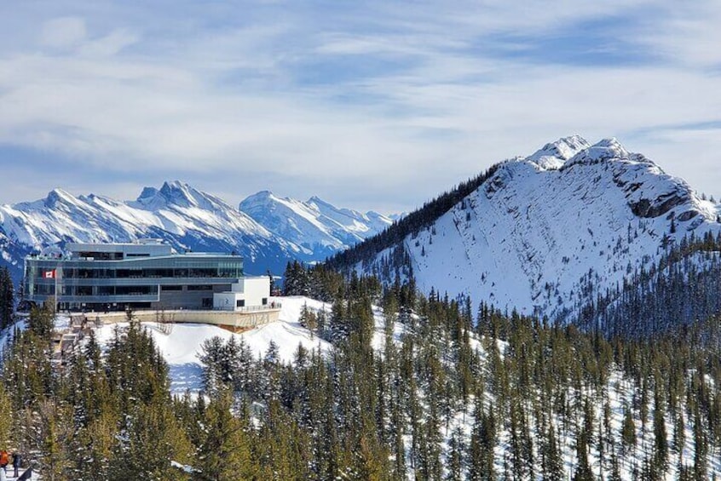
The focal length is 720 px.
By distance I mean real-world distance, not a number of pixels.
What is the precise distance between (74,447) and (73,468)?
4955 mm

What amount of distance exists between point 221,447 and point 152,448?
12.4 m

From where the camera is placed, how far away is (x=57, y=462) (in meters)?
70.9

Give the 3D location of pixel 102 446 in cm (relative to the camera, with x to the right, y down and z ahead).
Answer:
(-2542, 2034, 7081)

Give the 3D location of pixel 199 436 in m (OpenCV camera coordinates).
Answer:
(-16.53, 20.16, 73.88)

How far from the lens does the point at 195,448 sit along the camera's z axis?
2827 inches

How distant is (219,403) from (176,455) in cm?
1171

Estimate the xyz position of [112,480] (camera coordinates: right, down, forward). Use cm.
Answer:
(-2131, 2069, 6181)

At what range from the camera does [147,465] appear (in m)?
58.8

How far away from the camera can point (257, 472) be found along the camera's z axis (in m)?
75.3

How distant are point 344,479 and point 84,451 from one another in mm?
27468

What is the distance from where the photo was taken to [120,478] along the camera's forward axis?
60938 millimetres

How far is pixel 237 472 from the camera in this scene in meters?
51.8

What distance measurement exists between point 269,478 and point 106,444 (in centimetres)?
1780

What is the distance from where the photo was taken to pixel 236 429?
50625 mm

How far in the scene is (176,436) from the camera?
69938mm

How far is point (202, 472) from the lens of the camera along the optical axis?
50.4 metres
